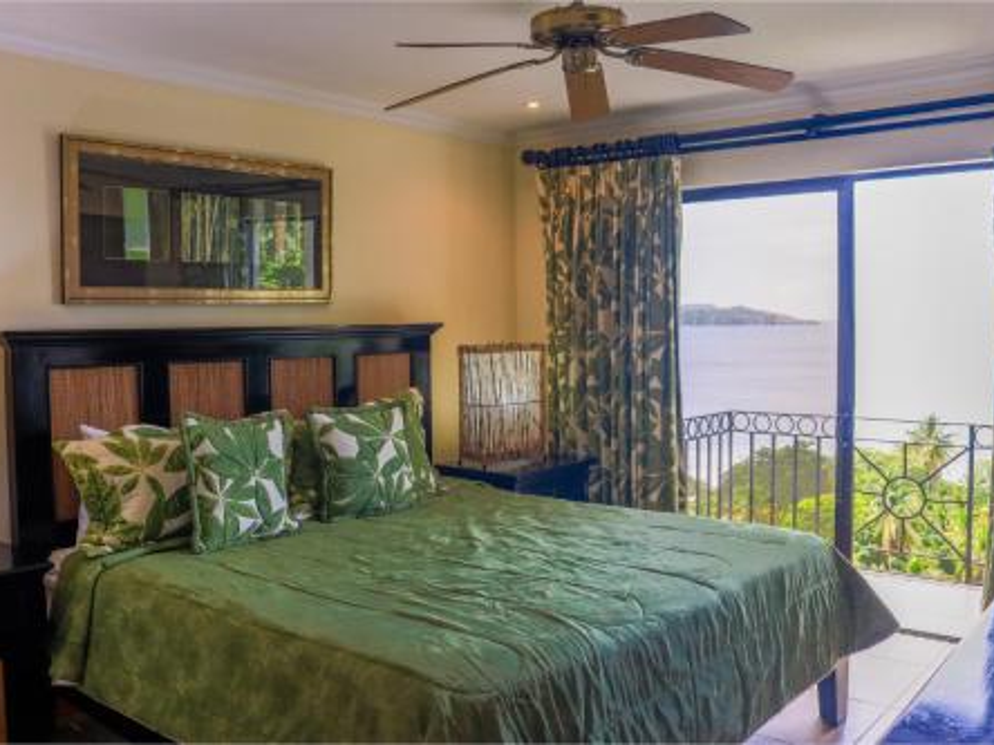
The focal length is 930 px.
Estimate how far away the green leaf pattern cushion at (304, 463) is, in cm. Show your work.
Opposite edges: (304, 418), (304, 520)
Real span: about 40.3 cm
Span in pixels = 520 - 418 = 102 px
Depth = focal length * real span / span in pixels = 930 * 40.3 / 102 = 367.4 cm
